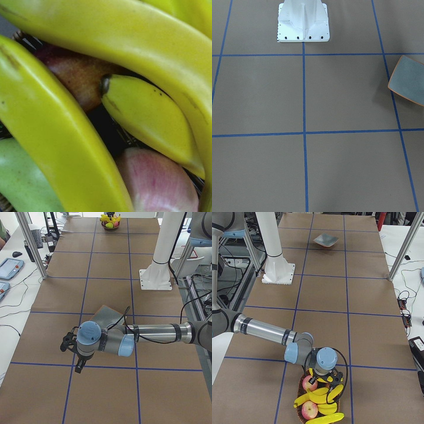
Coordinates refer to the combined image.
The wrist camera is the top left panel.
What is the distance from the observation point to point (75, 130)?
0.115 m

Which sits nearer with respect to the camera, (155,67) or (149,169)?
(155,67)

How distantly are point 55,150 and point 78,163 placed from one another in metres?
0.013

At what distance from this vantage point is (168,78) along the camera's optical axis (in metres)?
0.134

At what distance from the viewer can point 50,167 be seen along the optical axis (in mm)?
121

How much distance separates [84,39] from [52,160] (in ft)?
0.219

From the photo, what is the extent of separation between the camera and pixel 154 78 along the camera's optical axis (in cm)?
13.8

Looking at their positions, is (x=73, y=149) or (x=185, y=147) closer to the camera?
(x=73, y=149)

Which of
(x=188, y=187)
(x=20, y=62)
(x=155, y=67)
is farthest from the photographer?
(x=188, y=187)

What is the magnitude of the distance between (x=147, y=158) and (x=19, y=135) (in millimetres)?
95

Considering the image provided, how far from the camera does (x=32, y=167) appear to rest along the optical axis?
0.511 ft

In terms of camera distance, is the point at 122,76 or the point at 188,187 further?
the point at 188,187

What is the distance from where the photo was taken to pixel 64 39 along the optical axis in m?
0.125

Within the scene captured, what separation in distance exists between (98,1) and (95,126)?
0.113m

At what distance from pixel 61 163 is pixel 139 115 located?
0.058 metres

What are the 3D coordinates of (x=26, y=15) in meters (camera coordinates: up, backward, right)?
(0.048, -0.117, -0.042)

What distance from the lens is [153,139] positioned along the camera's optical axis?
15.5 centimetres

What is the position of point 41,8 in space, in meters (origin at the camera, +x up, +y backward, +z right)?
(0.051, -0.117, -0.033)

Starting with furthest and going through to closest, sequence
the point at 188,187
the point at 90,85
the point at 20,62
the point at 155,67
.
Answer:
the point at 188,187 > the point at 90,85 > the point at 155,67 > the point at 20,62

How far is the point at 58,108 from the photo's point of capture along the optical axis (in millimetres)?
113

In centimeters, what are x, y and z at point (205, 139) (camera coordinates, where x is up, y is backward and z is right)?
(-2.0, -14.6, 6.0)

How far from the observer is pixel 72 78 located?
15.2 centimetres

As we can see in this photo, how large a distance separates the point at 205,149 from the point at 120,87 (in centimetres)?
6.5
